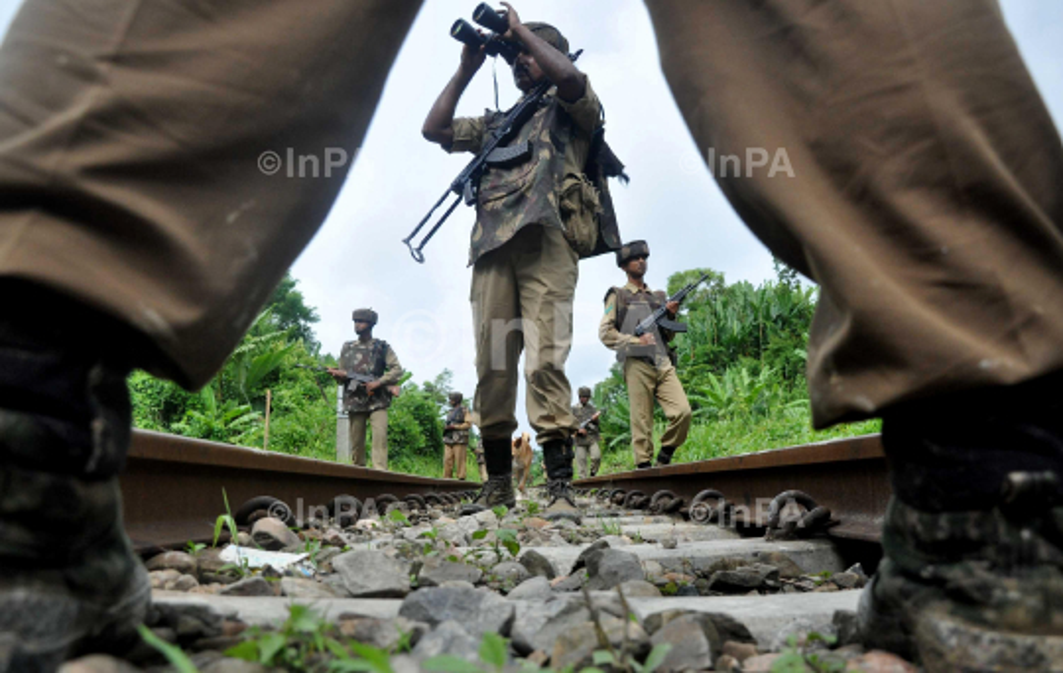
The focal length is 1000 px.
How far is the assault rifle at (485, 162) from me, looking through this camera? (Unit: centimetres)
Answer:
345 centimetres
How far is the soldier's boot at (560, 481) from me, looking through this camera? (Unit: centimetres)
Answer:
326 centimetres
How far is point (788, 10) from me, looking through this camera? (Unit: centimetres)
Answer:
134 centimetres
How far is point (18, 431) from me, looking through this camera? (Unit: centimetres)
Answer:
122 centimetres
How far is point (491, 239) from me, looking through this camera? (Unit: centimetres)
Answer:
320 centimetres
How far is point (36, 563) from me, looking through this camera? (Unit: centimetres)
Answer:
123 centimetres
